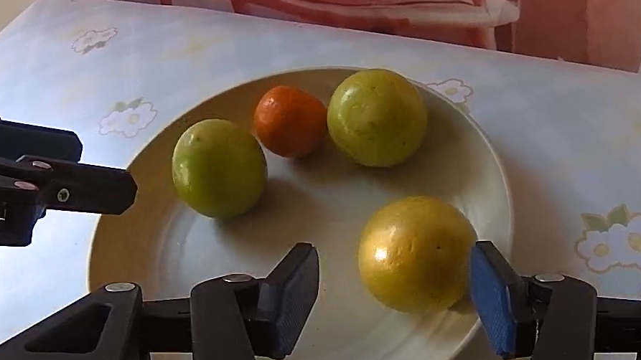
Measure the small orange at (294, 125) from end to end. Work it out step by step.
Physical size ≈ 3.7 cm
Edges: (257, 106), (322, 139)
Size in pixels = sqrt((322 - 257)^2 + (139 - 106)^2) = 73 px
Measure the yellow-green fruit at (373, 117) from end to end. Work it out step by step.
Physical size ≈ 4.8 cm
Edges: (327, 117), (427, 117)
Size in pixels = 427 - 327 = 100 px
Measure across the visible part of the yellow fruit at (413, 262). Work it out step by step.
Physical size ≈ 4.4 cm
Edges: (404, 312), (425, 197)
Size in pixels = sqrt((425 - 404)^2 + (312 - 197)^2) = 117 px
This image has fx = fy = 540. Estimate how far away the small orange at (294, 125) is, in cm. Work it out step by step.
Distance from the camera = focal length * physical size / size in pixels = 540 * 3.7 / 73 = 27.4 cm
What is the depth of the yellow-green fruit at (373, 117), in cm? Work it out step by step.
Distance from the camera = focal length * physical size / size in pixels = 540 * 4.8 / 100 = 25.9 cm
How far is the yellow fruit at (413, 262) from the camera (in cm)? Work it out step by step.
Distance from the camera = focal length * physical size / size in pixels = 540 * 4.4 / 117 = 20.3 cm
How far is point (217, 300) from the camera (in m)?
0.087
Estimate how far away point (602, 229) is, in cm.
23.3
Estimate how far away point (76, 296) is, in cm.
23.7
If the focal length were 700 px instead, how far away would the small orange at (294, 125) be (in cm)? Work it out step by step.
Distance from the camera = focal length * physical size / size in pixels = 700 * 3.7 / 73 = 35.5 cm
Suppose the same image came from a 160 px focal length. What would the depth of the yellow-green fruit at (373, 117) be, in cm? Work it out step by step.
Distance from the camera = focal length * physical size / size in pixels = 160 * 4.8 / 100 = 7.7 cm
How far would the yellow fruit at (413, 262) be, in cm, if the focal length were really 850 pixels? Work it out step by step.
Distance from the camera = focal length * physical size / size in pixels = 850 * 4.4 / 117 = 32.0 cm
